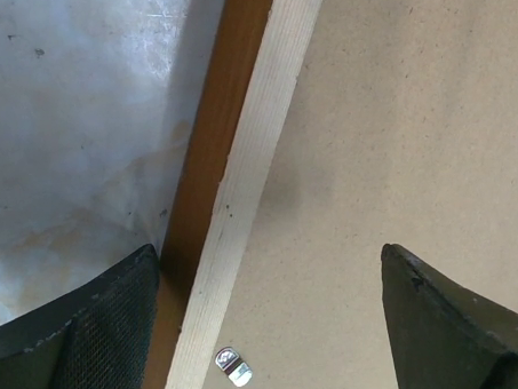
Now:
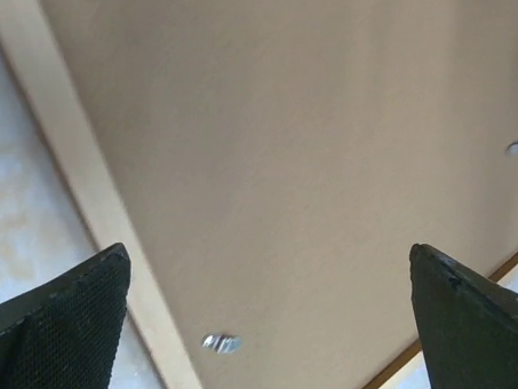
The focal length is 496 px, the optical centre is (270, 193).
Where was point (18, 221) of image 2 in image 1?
hidden
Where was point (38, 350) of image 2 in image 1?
on the gripper
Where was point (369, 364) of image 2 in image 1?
hidden
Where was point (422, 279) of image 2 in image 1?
on the gripper
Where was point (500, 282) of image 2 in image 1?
out of view
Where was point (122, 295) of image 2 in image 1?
on the gripper
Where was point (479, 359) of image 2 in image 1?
on the gripper
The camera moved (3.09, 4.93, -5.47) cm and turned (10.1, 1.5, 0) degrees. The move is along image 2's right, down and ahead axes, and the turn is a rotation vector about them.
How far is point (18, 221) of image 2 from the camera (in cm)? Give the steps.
Match in image 1: hidden, so can't triangulate
Depth ≈ 18.6 cm
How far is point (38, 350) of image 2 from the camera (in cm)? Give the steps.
Match in image 1: it moves with the camera, so can't triangulate
Depth ≈ 8.8 cm
